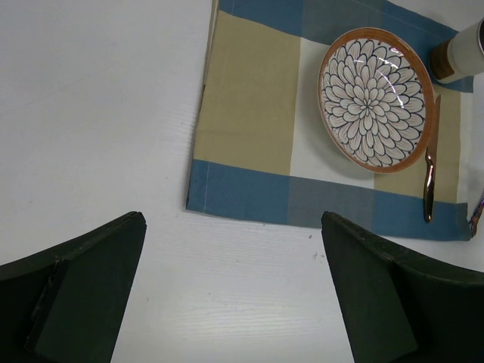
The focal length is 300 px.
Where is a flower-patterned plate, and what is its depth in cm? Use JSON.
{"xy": [376, 105], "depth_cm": 43.8}
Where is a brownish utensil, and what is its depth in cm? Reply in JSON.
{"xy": [431, 155], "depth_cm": 47.4}
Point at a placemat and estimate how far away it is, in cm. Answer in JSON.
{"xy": [268, 164], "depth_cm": 38.3}
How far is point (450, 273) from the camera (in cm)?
7.1
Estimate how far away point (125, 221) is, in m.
0.126
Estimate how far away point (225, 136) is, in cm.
36.6
